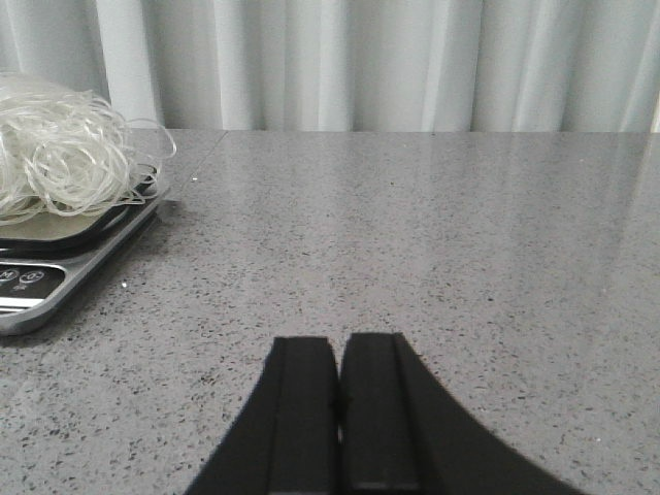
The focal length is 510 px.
How far does the spot at (638, 218) lie from the point of view of this shot in centimeters? Just the number.
42.0

Let me know the depth of the spot at (91, 111). Report lengths in centimeters. Just the number.
34.1

Please report the distance between the lens and the spot at (267, 317). Report lengths in centimeters. Just the number.
28.7

I need to know which of the spot at (491, 370) and the spot at (629, 109) is farther from the camera.
spot at (629, 109)

Tell me the distance from the viewpoint to the spot at (164, 54). Report lengths in centimeters. Just the number.
66.2

